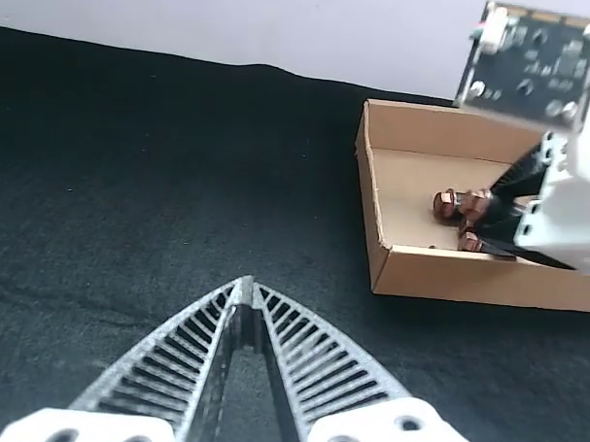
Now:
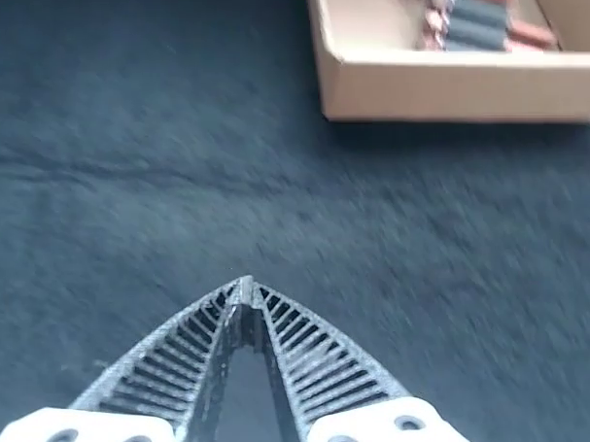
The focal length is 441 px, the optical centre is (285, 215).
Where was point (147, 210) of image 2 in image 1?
hidden
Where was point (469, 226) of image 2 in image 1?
[507, 407]
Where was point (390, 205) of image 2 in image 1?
[431, 379]
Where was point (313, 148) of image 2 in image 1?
[360, 318]
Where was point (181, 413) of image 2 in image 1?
on the gripper
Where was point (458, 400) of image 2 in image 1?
out of view
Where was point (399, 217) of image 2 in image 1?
[439, 391]
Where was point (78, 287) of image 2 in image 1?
hidden
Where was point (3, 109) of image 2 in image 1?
[107, 264]
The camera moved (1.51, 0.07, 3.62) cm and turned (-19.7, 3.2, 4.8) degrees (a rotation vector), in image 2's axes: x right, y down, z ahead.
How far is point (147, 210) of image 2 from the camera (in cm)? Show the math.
Match in image 1: hidden, so can't triangulate
Depth: about 18.9 cm
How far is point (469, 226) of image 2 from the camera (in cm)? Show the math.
Match in image 1: (507, 407)
Lens distortion: small
Without the rotation = (507, 407) rotated by (19.7, -3.2, -4.8) degrees = (470, 226)
Shift in x = 470 - 469 = 1 px, too small to triangulate
Depth: about 20.1 cm
